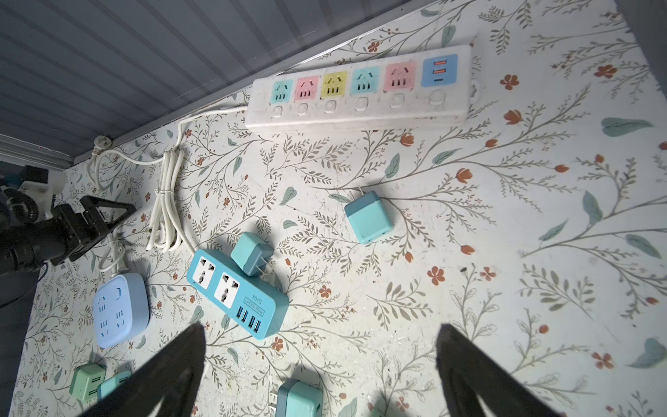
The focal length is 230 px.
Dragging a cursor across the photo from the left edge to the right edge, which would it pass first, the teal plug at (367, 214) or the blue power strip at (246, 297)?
the blue power strip
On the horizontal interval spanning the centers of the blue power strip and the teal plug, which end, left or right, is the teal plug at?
right
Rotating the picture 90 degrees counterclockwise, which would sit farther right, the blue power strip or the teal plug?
the blue power strip
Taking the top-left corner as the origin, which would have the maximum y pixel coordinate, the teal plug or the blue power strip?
the blue power strip
